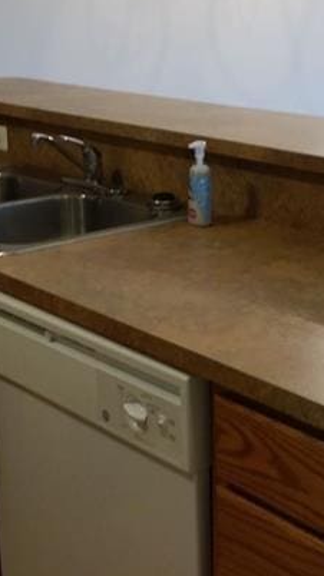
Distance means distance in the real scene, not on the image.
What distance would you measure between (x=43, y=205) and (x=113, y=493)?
3.15ft

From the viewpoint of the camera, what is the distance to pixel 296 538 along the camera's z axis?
1.26m

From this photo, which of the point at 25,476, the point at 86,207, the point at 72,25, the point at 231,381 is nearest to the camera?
the point at 231,381

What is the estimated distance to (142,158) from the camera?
7.55 ft

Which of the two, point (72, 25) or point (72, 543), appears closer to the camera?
point (72, 543)

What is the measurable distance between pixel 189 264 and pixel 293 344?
455mm

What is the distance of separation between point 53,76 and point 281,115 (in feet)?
5.85

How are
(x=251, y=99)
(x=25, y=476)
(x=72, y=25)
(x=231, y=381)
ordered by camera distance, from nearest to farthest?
(x=231, y=381), (x=25, y=476), (x=72, y=25), (x=251, y=99)

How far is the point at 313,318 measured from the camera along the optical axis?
1.48 m

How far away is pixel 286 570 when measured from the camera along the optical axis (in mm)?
1285

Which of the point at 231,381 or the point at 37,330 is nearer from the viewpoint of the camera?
the point at 231,381

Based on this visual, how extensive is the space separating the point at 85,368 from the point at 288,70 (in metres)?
3.58

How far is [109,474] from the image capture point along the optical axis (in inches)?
63.0

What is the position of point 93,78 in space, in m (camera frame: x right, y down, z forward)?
(-0.30, -0.92, 4.13)

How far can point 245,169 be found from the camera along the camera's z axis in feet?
6.81

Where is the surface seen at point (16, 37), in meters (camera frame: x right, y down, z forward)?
(-0.59, -1.02, 3.85)

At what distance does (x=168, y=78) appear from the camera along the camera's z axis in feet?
14.4

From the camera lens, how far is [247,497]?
1344 millimetres

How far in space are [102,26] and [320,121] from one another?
1.98 meters

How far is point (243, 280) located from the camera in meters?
1.69

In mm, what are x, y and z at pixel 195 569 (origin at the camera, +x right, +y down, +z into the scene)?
(52, 426, 1452)

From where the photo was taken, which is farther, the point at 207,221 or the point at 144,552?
the point at 207,221

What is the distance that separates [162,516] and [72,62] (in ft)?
9.54
